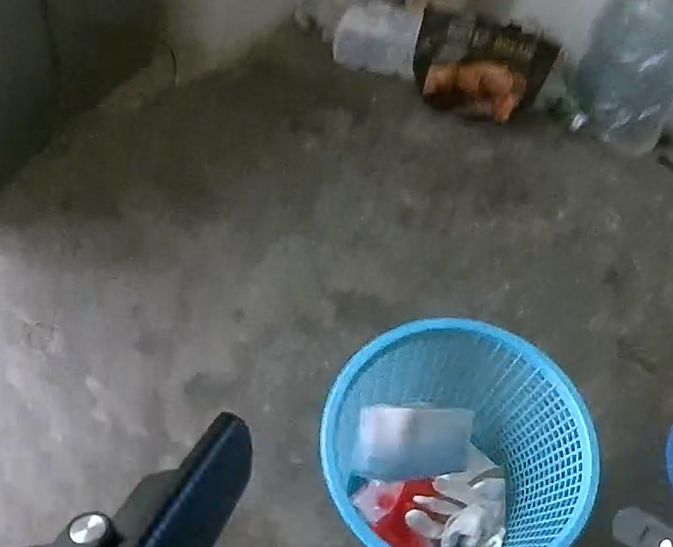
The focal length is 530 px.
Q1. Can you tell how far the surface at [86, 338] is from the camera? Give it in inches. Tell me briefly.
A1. Maybe 25.9 in.

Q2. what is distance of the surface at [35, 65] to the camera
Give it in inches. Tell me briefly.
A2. Approximately 29.2 in.

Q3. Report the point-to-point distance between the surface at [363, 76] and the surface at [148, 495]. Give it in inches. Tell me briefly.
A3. I get 43.7 in.

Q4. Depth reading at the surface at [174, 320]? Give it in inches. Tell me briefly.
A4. Somewhere near 27.2 in.

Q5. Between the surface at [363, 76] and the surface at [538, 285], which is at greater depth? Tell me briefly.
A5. The surface at [363, 76] is more distant.

